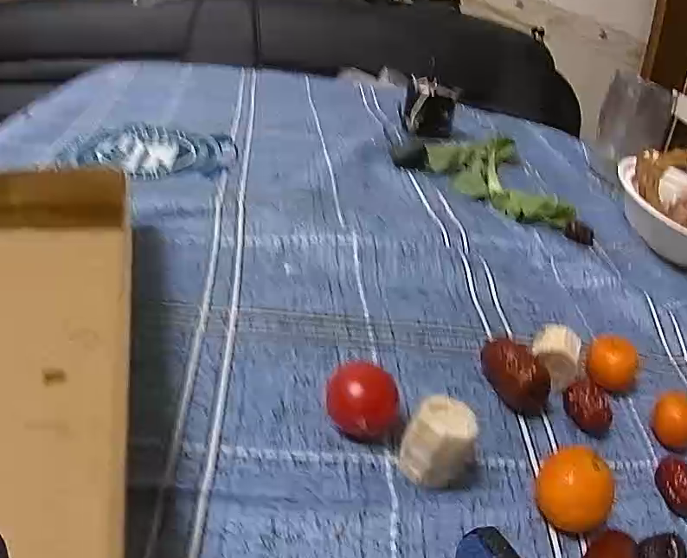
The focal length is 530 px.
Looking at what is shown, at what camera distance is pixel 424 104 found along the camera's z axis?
56.1 centimetres

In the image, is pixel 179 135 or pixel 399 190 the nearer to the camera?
pixel 399 190

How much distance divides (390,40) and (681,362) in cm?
120.0

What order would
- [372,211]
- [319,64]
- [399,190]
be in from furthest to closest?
[319,64] → [399,190] → [372,211]

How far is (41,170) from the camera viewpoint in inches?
10.91

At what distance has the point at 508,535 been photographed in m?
0.19

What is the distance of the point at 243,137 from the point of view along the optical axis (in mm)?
488

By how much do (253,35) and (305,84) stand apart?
71.5 centimetres

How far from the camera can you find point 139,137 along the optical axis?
1.497ft

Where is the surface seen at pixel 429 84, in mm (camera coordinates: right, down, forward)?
(105, -223, 579)

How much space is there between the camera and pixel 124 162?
1.331 feet

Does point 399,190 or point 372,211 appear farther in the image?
point 399,190

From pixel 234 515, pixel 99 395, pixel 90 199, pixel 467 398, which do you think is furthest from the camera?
pixel 90 199

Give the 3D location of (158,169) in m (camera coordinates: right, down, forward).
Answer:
(-0.142, -0.090, 0.401)

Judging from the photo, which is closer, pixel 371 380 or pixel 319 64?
pixel 371 380

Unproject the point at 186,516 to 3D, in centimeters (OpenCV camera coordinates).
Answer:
(-5.3, 8.2, 16.5)

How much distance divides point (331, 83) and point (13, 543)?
69.3 centimetres

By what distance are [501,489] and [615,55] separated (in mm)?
1755

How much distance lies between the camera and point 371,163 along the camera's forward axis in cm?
47.4

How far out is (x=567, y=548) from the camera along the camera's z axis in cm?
18.5

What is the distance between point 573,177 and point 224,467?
0.54m

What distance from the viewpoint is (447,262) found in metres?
0.34

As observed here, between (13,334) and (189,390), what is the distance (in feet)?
0.30
